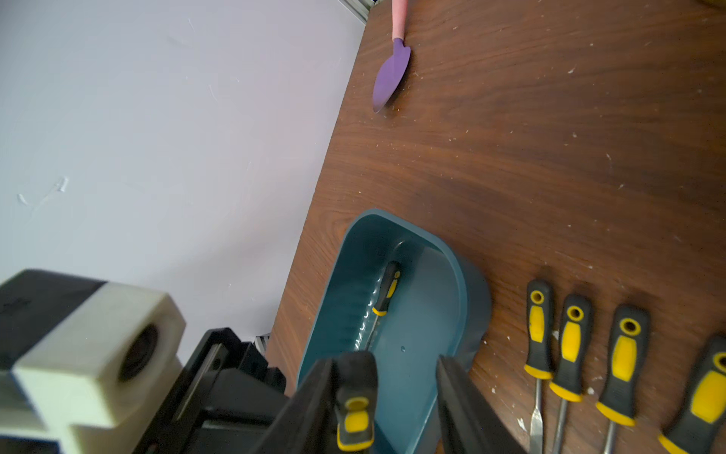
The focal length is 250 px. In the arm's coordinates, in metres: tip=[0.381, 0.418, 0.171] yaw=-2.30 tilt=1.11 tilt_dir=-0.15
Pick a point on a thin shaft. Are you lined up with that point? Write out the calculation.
Thin shaft: pixel (563, 404)
Spot straight below the gripper: (385, 376)
Error right in the image ≈ 0.013 m
Error up in the image ≈ -0.026 m
Image right, in the arm's axes = (cos(yaw), sin(yaw)) = (cos(-2.30), sin(-2.30)) = (-0.666, -0.746)
Image up, in the arm's axes = (-sin(yaw), cos(yaw)) = (0.746, -0.666)
Move = error right × image right + error up × image up = 0.013 × (-0.666, -0.746) + (-0.026) × (0.746, -0.666) = (-0.028, 0.008) m
Goal = tip + move = (0.381, 0.418) + (-0.028, 0.008) = (0.353, 0.426) m
Distance to move = √((-0.028)² + 0.008²) = 0.029 m
Lined up (within 0.02 m)? 0.029 ≥ 0.02, so no
